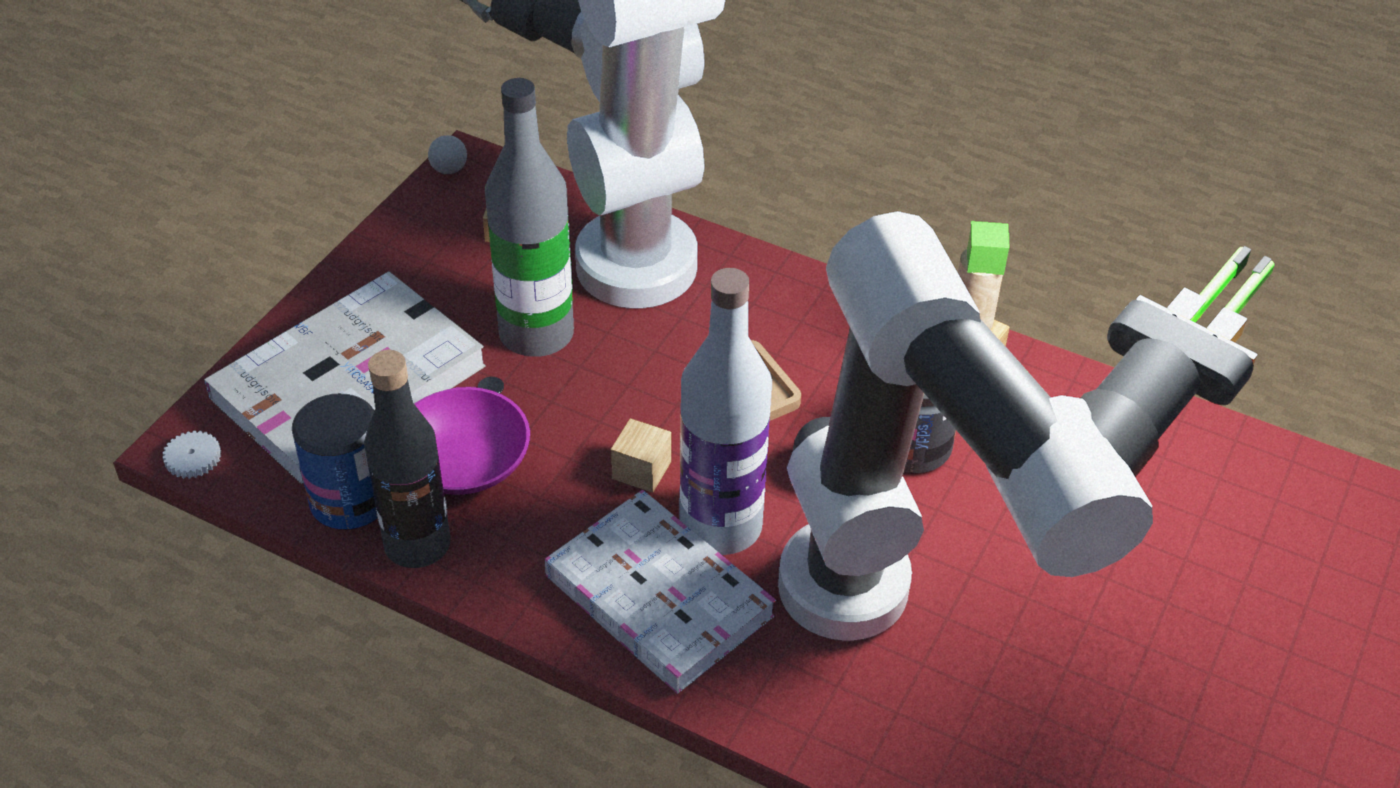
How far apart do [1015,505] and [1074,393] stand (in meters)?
0.51

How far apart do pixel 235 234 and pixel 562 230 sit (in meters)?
1.69

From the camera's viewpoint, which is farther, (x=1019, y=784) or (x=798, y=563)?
(x=798, y=563)

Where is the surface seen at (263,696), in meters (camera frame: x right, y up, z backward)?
(-0.627, -0.435, -2.437)

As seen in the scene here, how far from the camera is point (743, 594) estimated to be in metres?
1.47

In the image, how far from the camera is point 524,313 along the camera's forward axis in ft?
5.43

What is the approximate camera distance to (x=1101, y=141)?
3.35m

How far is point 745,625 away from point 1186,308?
17.85 inches

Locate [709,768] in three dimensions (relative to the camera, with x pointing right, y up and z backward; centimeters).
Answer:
(1.3, -52.3, -236.7)

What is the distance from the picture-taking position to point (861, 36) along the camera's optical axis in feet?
11.75

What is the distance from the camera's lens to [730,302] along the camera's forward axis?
1.33 m

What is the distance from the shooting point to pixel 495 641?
1462 mm

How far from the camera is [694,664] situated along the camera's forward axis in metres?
1.42

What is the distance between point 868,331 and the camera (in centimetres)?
121.2

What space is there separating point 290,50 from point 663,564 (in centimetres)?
234.9

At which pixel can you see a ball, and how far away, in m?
(447, 154), 1.860 m

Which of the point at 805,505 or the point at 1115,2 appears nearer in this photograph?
the point at 805,505

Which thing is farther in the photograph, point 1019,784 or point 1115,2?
point 1115,2
